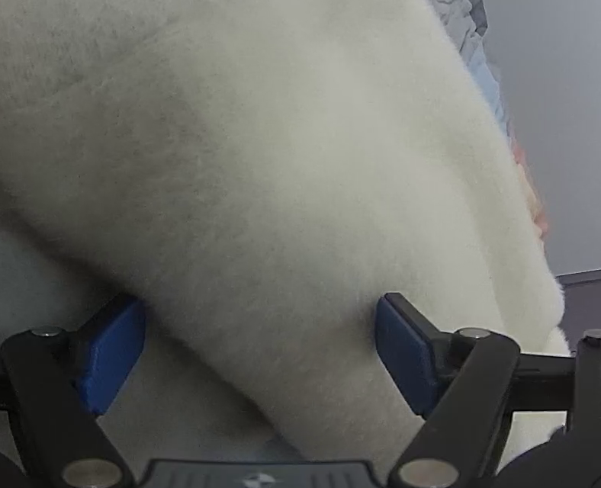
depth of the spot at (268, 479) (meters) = 0.06
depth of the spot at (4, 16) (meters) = 0.10
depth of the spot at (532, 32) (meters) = 1.63
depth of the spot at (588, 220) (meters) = 1.89
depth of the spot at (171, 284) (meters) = 0.13
